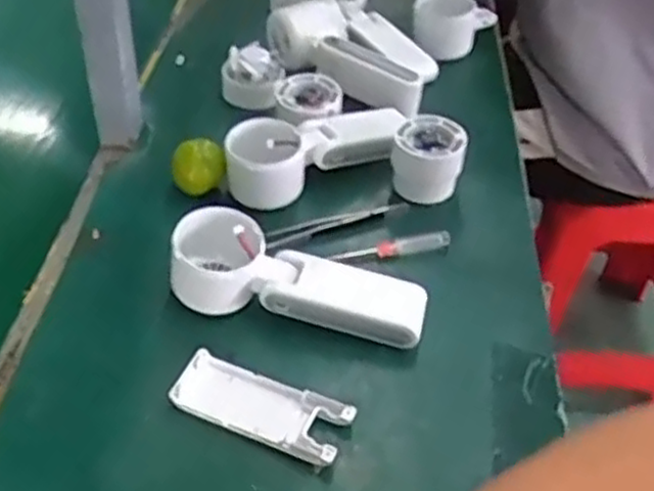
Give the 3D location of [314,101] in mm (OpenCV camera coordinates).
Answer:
(-11, -120, 643)

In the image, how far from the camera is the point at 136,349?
0.493 meters

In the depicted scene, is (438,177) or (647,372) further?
(647,372)

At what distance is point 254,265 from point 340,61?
26.6 centimetres

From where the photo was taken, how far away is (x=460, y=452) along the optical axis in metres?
0.452

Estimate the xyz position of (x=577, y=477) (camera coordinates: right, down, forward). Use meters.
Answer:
(0.096, 0.089, 0.299)

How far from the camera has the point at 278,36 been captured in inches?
28.84

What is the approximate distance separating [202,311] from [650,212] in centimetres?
76.8

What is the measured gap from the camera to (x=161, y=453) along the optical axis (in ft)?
1.441

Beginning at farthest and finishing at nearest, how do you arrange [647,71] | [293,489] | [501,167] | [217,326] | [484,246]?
[647,71]
[501,167]
[484,246]
[217,326]
[293,489]

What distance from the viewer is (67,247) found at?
22.12 inches

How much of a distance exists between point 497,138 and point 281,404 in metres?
0.322

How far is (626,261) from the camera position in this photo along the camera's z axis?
153.9 cm

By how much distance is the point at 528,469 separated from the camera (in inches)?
12.03

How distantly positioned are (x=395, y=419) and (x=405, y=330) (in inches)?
2.24

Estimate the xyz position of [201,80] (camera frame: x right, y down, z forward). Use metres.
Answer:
(-0.117, -0.154, 0.714)

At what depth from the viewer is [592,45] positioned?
0.976 metres

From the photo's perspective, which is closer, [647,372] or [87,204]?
[87,204]

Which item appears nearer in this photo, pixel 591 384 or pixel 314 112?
pixel 314 112

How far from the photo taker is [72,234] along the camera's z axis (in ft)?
1.877

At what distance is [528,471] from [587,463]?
0.86 inches

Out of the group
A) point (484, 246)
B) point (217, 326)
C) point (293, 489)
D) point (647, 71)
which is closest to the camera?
point (293, 489)

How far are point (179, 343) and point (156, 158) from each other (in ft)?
0.660
